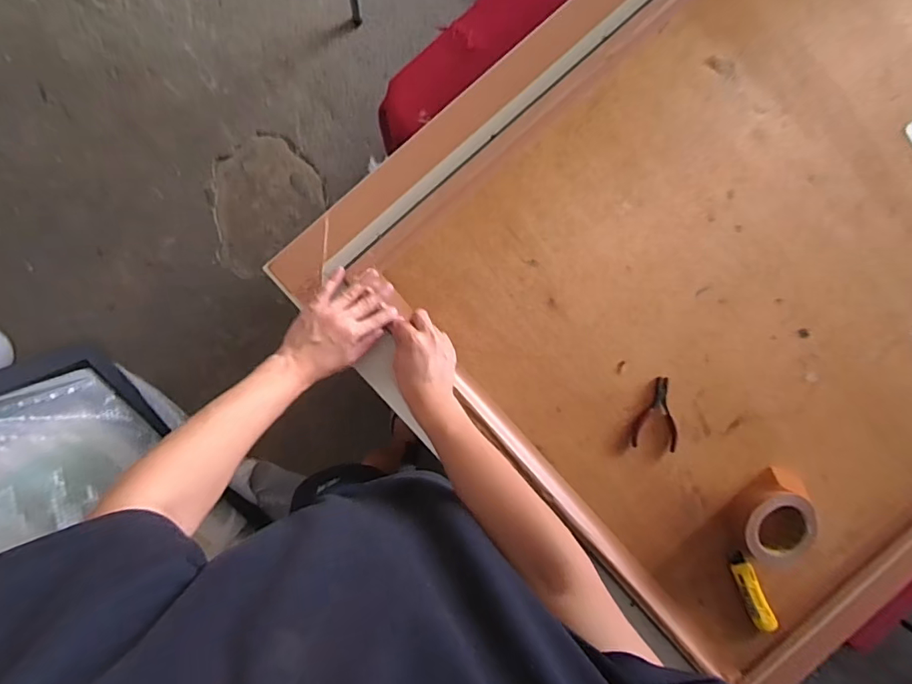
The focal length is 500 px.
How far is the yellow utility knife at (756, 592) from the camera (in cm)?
80.1
